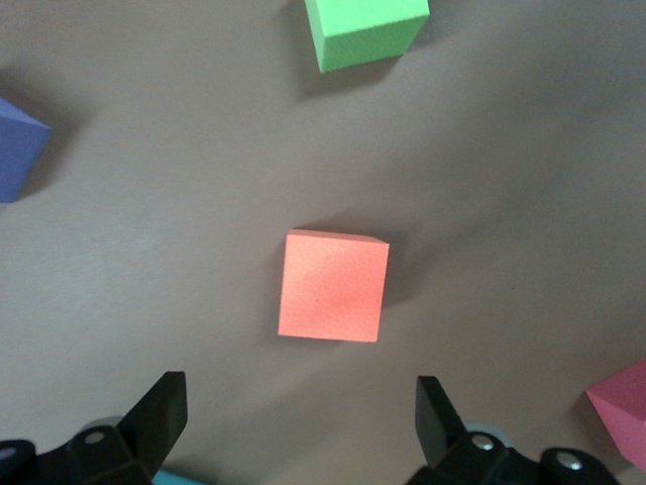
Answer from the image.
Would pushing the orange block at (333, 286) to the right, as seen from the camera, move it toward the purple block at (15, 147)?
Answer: No
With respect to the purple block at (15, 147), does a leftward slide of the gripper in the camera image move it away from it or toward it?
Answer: Toward it
